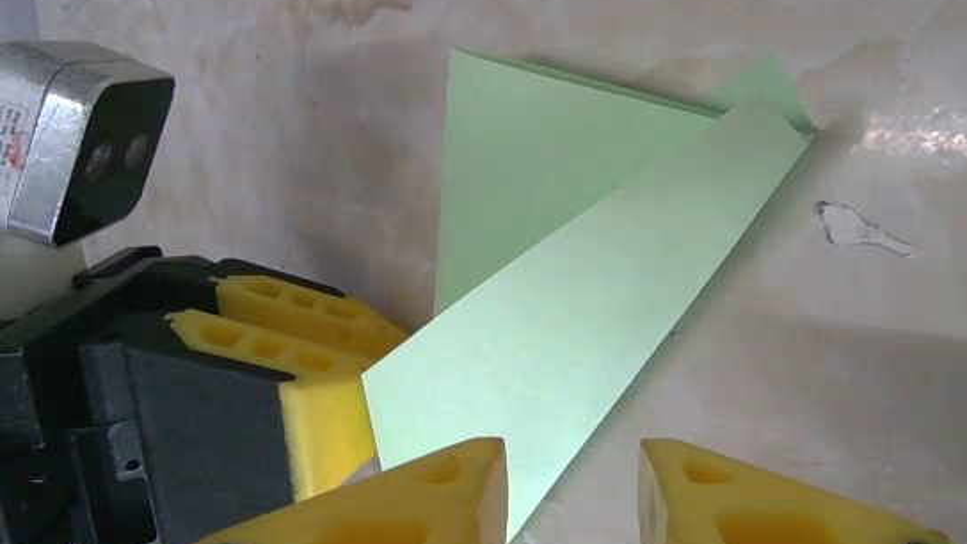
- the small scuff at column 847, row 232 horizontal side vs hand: right
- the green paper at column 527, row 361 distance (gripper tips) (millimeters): 50
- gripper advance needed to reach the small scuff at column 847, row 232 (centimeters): 3.6
